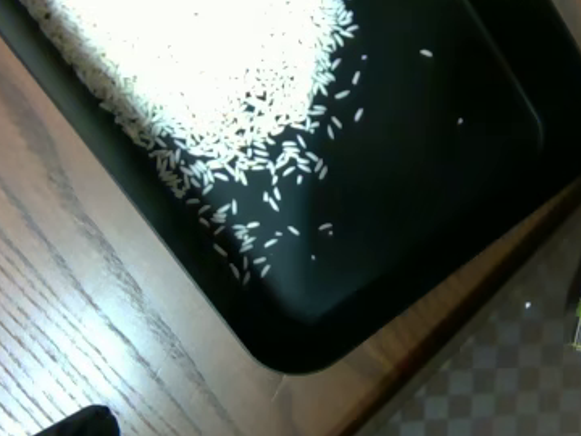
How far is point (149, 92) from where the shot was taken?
240mm

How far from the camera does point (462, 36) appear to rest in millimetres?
247

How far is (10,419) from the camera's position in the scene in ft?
0.808

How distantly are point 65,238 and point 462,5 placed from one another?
211 millimetres

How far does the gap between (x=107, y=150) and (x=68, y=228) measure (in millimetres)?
42

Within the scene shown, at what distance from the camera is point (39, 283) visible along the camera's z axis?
0.803ft

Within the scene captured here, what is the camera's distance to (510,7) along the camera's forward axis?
0.753ft

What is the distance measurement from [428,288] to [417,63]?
0.106 m

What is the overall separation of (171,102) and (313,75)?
0.210 feet

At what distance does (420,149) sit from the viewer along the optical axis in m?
0.248

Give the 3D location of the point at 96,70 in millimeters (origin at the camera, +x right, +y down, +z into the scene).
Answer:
(-81, -62, 238)

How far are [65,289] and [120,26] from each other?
117 mm

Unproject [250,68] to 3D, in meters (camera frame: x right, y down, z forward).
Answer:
(-0.017, -0.066, 0.242)

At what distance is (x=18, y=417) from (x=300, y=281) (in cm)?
13.9

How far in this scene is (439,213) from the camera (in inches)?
9.82

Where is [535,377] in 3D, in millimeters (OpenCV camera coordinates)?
(126, 82, 253)

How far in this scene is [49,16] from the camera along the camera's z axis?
9.32 inches

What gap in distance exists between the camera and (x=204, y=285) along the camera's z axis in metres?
0.229
